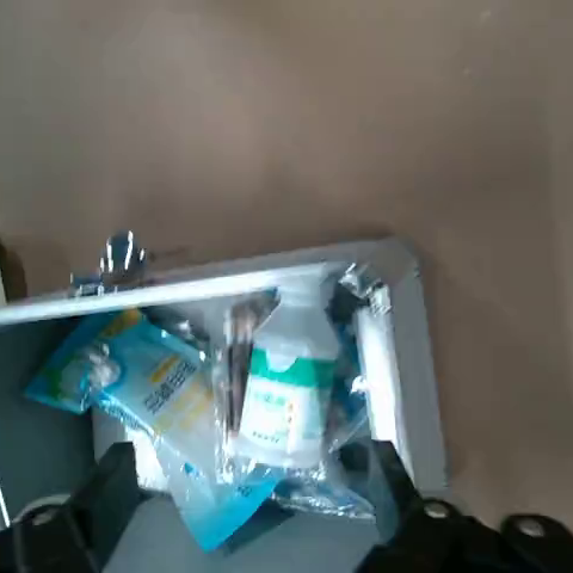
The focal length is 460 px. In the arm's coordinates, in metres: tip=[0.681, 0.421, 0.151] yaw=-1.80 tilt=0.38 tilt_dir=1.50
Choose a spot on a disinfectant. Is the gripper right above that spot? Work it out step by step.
Disinfectant: at (285, 392)
Going straight down, the gripper lands at: (322, 375)
Offset right in the image ~ -0.015 m
Offset up in the image ~ -0.007 m
Image right, in the arm's axes = (cos(yaw), sin(yaw)) = (cos(-1.80), sin(-1.80)) = (-0.227, -0.974)
Image up, in the arm's axes = (-sin(yaw), cos(yaw)) = (0.974, -0.227)
Move = offset right * image right + offset up * image up = -0.015 * (-0.227, -0.974) + (-0.007) * (0.974, -0.227) = (-0.003, 0.016) m
New position = tip + move = (0.681, 0.421) + (-0.003, 0.016) = (0.678, 0.437) m
Length of the move = sqrt((-0.003)**2 + 0.016**2) = 0.016 m
Lined up (within 0.02 m)? 0.016 < 0.02, so yes
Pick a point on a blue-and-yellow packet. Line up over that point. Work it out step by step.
Blue-and-yellow packet: at (142, 380)
Going straight down, the gripper lands at: (322, 375)
Offset right in the image ~ -0.122 m
Offset up in the image ~ -0.025 m
Image right, in the arm's axes = (cos(yaw), sin(yaw)) = (cos(-1.80), sin(-1.80)) = (-0.227, -0.974)
Image up, in the arm's axes = (-sin(yaw), cos(yaw)) = (0.974, -0.227)
Move = offset right * image right + offset up * image up = -0.122 * (-0.227, -0.974) + (-0.025) * (0.974, -0.227) = (0.003, 0.125) m
New position = tip + move = (0.681, 0.421) + (0.003, 0.125) = (0.684, 0.546) m
Length of the move = sqrt(0.003**2 + 0.125**2) = 0.125 m
Lined up before moving (within 0.02 m)? 0.125 >= 0.02, so no
